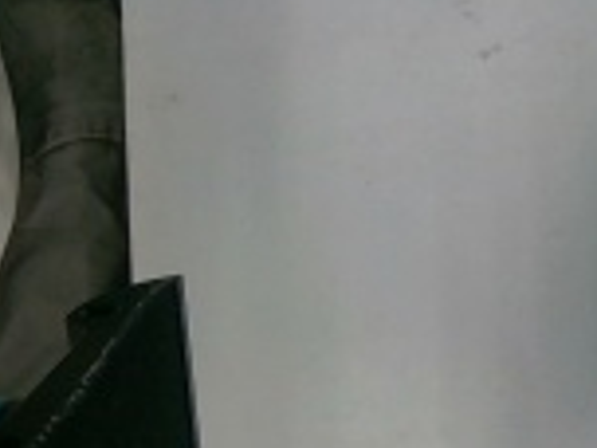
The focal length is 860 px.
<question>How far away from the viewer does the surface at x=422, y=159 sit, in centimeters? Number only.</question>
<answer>28.0</answer>
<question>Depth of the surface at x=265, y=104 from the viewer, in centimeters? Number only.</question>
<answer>29.2</answer>
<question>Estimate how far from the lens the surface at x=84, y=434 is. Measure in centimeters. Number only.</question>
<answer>7.7</answer>
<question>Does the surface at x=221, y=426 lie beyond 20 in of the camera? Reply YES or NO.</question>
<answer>NO</answer>
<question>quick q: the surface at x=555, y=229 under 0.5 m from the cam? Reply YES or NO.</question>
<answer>YES</answer>
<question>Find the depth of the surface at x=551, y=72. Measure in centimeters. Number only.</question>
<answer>27.8</answer>
